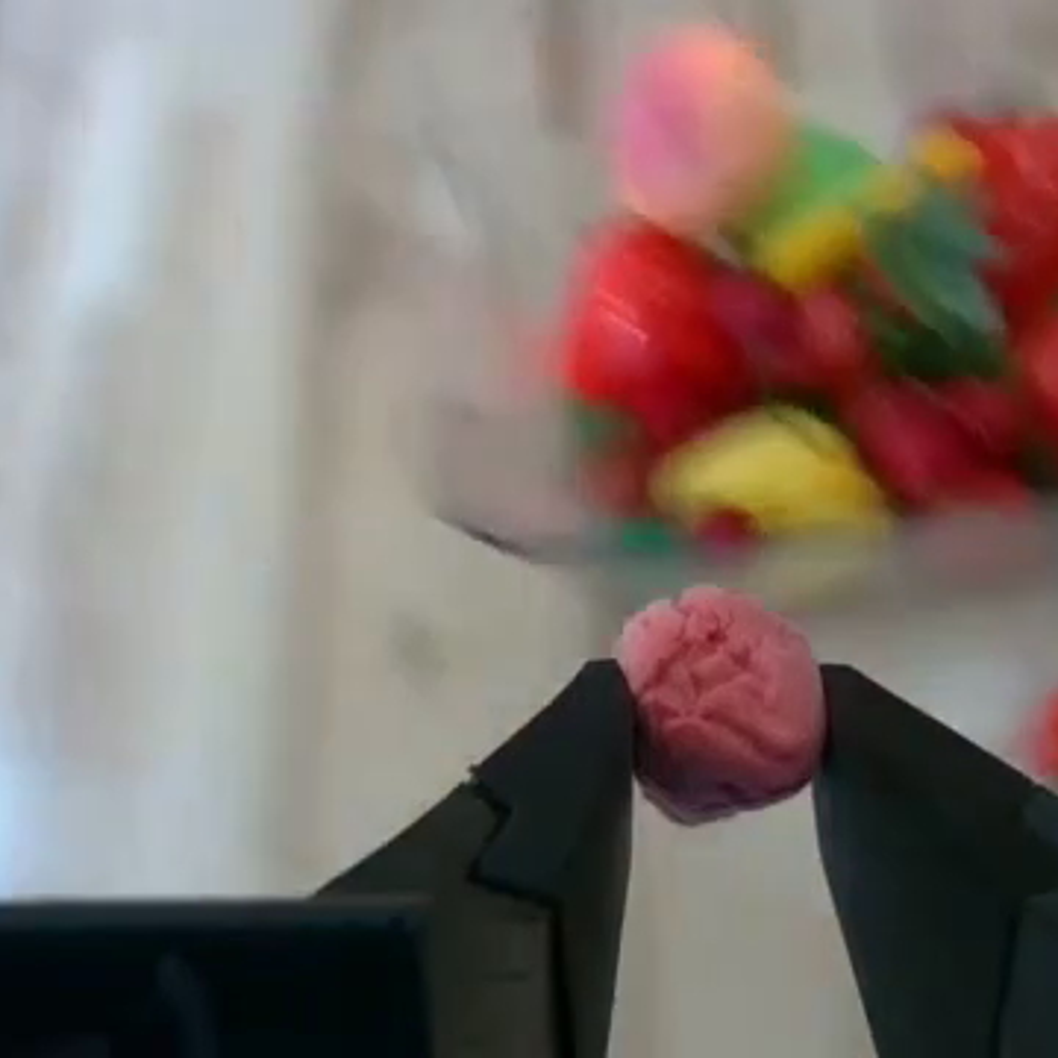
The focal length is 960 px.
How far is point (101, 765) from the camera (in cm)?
31.4
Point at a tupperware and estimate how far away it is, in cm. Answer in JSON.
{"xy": [565, 504], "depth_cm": 30.8}
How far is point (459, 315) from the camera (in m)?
0.342
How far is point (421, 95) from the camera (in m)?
0.382
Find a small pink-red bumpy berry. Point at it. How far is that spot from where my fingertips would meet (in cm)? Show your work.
Where the fingertips would meet: pixel (719, 705), depth ≈ 11.0 cm
Small pink-red bumpy berry: pixel (718, 700), depth ≈ 9.6 cm
Forward = object depth - fingertip depth = 9.6 - 11.0 = -1.4 cm
Right of the fingertips ≈ -0.1 cm
Down from the fingertips ≈ -0.3 cm
Total distance = √(forward² + right² + down²) = √((-1.4)² + (-0.1)² + (-0.3)²) = 1.4 cm
